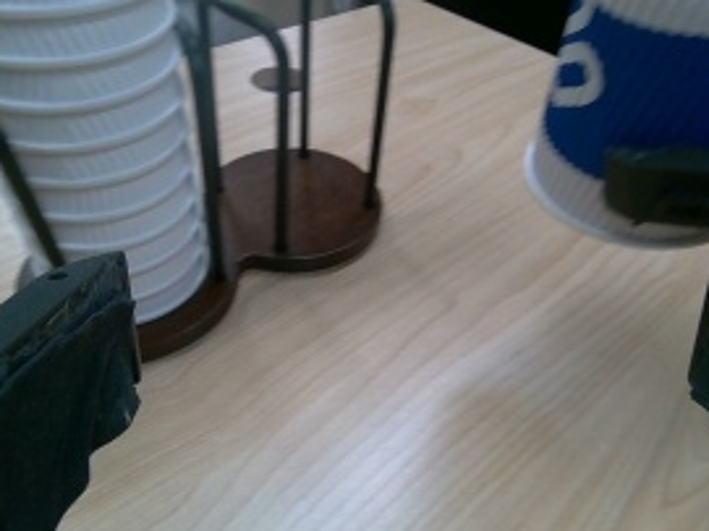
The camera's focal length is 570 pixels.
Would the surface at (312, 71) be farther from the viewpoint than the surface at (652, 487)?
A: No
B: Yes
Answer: B
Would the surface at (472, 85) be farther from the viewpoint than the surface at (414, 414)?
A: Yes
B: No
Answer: A
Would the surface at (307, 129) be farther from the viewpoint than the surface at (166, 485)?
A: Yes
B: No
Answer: A
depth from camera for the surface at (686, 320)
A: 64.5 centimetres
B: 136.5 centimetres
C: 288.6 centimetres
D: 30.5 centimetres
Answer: D
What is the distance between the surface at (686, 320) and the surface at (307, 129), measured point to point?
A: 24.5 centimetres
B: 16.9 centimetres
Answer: A
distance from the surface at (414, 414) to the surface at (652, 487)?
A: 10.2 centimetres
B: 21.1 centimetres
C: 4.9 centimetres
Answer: A
